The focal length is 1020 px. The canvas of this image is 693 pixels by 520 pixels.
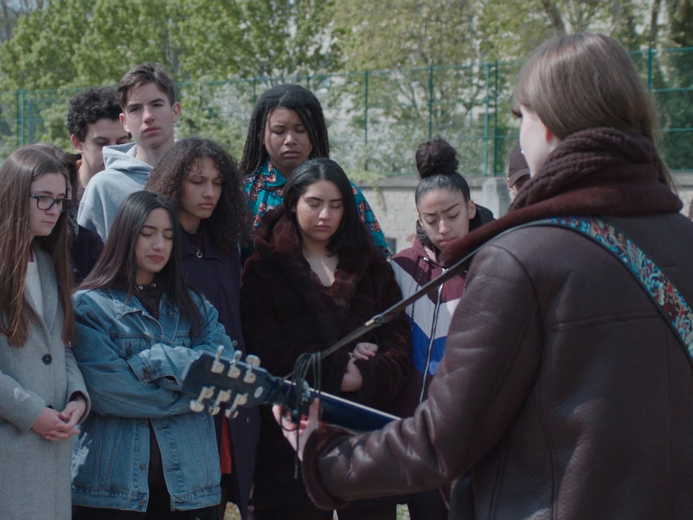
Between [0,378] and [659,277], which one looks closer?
[659,277]

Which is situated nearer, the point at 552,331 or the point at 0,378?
the point at 552,331

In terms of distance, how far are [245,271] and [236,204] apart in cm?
29

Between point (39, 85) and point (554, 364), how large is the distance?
30.9m

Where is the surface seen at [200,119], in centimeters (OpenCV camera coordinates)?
(-267, -258, 1850)

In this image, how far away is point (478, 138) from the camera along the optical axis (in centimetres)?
1669

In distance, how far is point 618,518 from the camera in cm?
208

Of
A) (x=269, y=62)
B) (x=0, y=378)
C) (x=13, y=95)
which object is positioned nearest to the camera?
(x=0, y=378)

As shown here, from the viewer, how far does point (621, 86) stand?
2220 millimetres

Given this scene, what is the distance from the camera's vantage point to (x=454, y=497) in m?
2.33

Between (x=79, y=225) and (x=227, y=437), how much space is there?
113cm

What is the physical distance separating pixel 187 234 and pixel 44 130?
1932 centimetres

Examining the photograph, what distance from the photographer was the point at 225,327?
417cm

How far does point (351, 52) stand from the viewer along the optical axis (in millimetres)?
26700

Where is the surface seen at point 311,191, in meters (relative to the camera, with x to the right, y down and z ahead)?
(-0.15, -0.29, 4.33)

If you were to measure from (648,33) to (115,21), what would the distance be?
15946mm

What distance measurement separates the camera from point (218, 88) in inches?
727

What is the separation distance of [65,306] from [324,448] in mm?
1674

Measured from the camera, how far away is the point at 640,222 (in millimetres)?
2219

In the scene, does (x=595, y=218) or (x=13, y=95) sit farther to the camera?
(x=13, y=95)

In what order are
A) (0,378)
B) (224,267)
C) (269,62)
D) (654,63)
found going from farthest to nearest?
1. (269,62)
2. (654,63)
3. (224,267)
4. (0,378)

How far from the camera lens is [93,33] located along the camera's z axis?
29657 mm

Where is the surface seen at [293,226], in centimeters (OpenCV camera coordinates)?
(-23, -14, 442)
